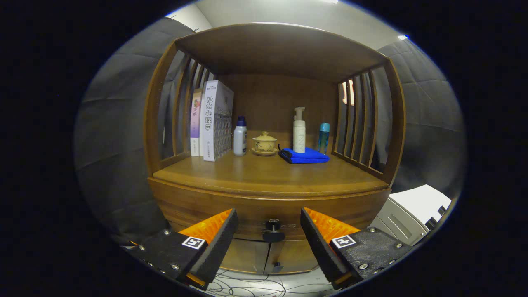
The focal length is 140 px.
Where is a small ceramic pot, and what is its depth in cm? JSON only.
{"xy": [265, 141], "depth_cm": 41.9}
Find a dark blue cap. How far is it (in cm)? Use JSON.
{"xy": [241, 123], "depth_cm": 40.2}
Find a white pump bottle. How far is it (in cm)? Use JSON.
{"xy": [299, 125], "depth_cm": 44.6}
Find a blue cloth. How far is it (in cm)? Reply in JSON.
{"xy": [308, 157], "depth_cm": 39.0}
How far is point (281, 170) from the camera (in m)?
0.319
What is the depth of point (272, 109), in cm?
51.1
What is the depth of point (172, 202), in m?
0.207
